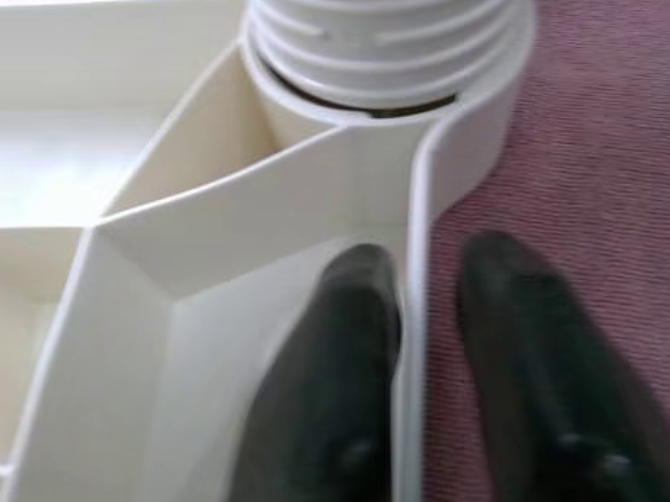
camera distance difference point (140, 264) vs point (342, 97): 2.7 centimetres.
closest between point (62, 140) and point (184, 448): Point (184, 448).
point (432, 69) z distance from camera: 10.3 centimetres.
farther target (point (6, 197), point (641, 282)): Point (6, 197).
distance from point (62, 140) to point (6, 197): 2.3 centimetres.
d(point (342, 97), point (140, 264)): 6.1 centimetres.
